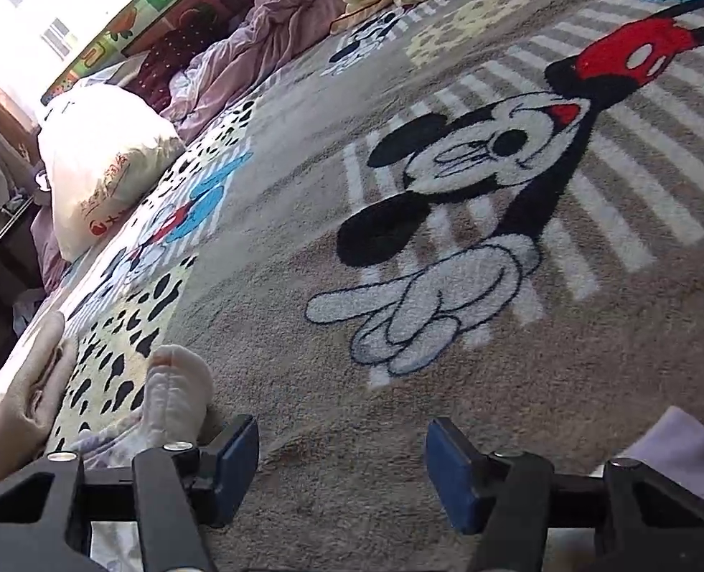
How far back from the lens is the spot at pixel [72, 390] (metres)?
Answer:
0.475 metres
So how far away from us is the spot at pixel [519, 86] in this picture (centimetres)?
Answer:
33.7 centimetres
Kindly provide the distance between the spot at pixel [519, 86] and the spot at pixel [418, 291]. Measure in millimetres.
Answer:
183 millimetres
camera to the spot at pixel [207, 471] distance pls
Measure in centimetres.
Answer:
9.9 centimetres
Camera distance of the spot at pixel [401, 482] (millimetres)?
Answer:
183 millimetres
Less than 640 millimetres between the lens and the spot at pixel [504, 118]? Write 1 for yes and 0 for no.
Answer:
1
